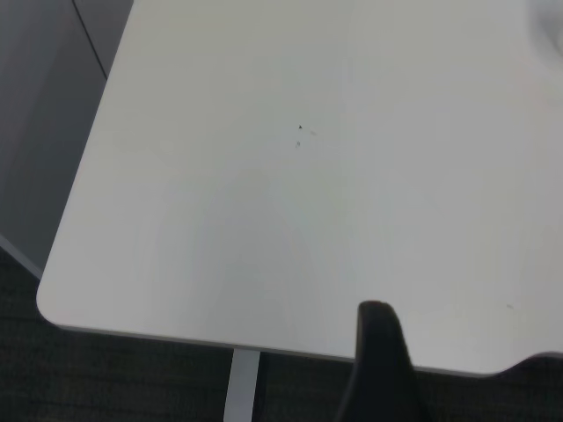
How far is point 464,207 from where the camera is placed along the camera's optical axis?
1.698 feet

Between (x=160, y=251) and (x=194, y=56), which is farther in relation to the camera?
(x=194, y=56)

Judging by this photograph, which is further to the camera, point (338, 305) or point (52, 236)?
point (52, 236)

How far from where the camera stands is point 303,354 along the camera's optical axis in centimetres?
46.2

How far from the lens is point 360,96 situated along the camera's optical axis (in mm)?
579

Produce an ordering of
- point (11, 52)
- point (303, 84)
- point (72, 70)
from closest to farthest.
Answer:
1. point (303, 84)
2. point (11, 52)
3. point (72, 70)

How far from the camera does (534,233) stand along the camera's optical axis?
0.505 meters

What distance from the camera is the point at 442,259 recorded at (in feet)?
1.618

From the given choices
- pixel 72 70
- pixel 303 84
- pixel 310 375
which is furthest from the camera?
pixel 310 375

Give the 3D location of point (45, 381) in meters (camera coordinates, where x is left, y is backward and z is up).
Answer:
(0.579, -1.301, -0.392)

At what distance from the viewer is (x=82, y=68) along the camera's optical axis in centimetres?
104.8

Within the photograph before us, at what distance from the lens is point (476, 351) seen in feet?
1.493

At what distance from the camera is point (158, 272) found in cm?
49.0

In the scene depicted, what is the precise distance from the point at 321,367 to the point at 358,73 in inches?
34.18

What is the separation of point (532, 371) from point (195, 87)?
1.089 meters

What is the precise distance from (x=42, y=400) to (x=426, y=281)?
1126 millimetres

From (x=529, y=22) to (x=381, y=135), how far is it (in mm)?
240

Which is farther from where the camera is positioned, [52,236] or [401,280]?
[52,236]

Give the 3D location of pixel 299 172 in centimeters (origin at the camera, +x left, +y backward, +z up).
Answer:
(-1.2, -53.6, 4.5)

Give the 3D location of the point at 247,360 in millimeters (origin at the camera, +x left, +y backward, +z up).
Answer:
(92, -1246, -330)

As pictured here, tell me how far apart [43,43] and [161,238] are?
0.585 meters

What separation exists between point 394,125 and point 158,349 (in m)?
0.977

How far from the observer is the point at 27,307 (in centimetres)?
138.6
